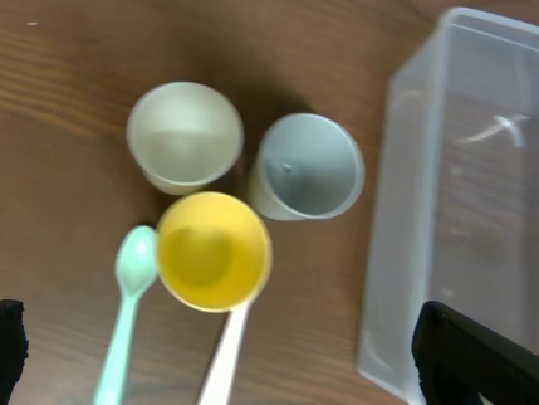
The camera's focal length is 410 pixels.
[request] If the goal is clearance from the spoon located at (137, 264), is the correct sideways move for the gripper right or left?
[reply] Right
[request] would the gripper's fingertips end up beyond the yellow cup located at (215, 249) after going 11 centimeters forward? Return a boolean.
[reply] False
